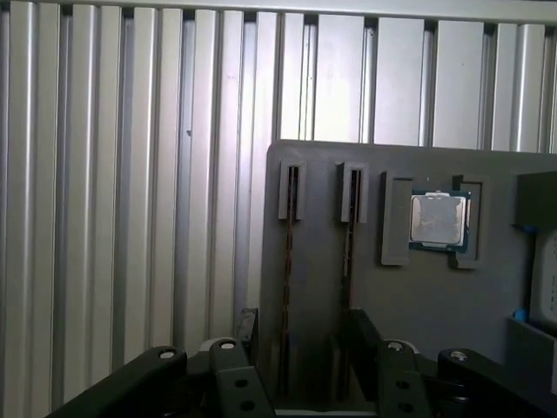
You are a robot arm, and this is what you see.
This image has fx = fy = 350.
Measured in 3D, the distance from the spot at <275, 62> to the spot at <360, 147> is 7.8 centimetres.
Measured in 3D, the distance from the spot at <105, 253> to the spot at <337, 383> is 16.6 centimetres.
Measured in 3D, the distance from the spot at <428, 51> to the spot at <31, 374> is 33.7 centimetres.
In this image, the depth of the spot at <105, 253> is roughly 22.3 centimetres.
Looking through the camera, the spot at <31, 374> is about 22.4 centimetres away.
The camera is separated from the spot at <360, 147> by 21.7 centimetres.
